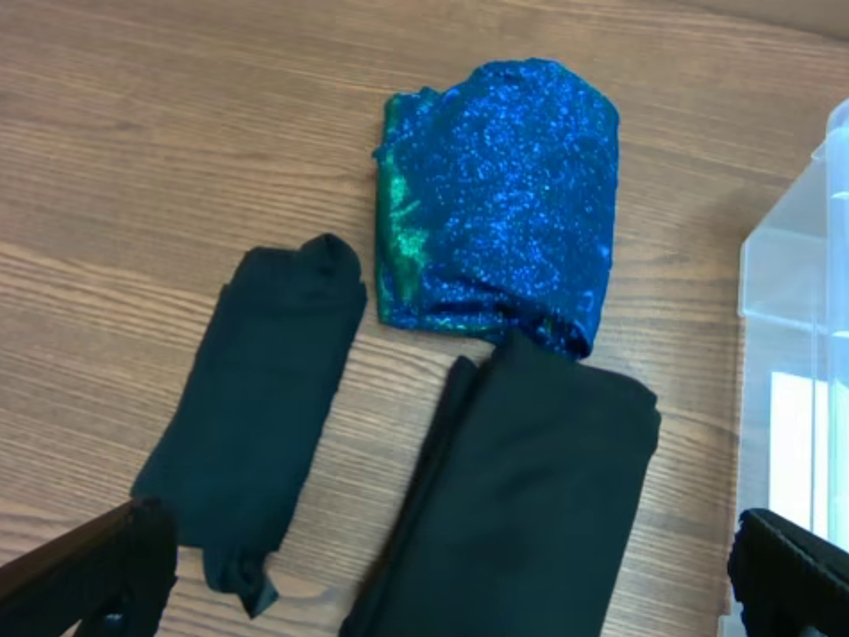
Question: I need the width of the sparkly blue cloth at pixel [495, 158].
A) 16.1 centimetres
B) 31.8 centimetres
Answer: A) 16.1 centimetres

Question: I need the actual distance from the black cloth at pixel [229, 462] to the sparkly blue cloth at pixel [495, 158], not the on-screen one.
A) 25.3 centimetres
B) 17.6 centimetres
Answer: A) 25.3 centimetres

